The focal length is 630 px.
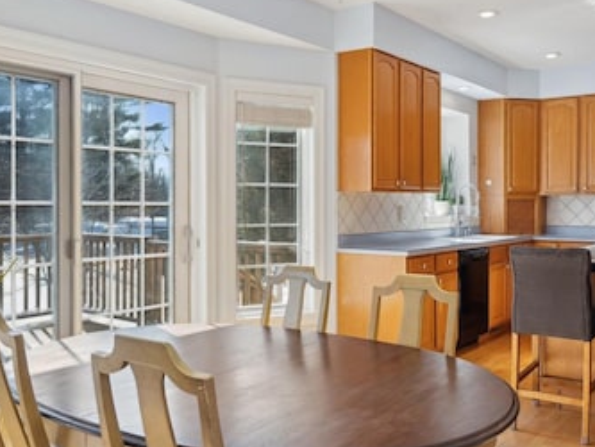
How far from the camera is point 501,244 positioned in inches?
219

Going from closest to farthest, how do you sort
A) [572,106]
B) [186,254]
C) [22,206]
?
[22,206] → [186,254] → [572,106]

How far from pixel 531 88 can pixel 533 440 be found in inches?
166

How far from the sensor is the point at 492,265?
17.9ft

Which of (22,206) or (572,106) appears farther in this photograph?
(572,106)

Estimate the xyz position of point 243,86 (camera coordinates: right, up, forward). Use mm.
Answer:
(-361, 946, 4379)

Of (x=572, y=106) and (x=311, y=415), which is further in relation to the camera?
(x=572, y=106)

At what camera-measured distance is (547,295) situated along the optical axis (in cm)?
332

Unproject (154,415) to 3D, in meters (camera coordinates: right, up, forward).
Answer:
(-0.29, -0.39, 1.37)

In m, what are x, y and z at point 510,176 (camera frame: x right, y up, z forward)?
(2.18, 0.48, 6.27)

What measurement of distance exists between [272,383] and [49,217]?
7.22 feet

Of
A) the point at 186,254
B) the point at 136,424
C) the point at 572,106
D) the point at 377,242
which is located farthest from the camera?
the point at 572,106

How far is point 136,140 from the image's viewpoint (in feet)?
13.2

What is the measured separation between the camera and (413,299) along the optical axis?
2.38m

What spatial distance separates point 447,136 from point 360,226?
2.08 metres

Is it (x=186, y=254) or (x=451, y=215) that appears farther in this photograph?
(x=451, y=215)

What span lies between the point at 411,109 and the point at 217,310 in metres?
2.09

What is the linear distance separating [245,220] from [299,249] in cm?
47

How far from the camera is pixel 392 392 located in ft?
5.73

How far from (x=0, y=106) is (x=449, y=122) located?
4448 millimetres

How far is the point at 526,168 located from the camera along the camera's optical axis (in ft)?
20.8

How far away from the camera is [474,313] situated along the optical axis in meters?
5.16

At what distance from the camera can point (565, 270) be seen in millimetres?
3239
